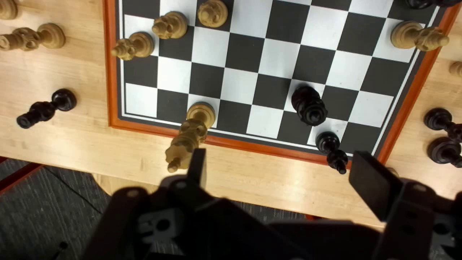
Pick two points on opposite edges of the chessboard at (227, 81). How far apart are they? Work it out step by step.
Physical span ≈ 38.2 cm
Edge pixels: (107, 81), (424, 81)
Span in the image = 424 - 107 = 317 px
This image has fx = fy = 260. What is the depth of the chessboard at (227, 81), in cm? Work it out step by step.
Depth = focal length × physical span / span in the image = 260 × 38.2 / 317 = 31.3 cm
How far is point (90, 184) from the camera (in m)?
1.586
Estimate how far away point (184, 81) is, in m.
0.325
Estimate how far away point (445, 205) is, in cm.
11.1
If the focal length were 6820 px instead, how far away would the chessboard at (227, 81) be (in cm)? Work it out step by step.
Depth = focal length × physical span / span in the image = 6820 × 38.2 / 317 = 821.8 cm
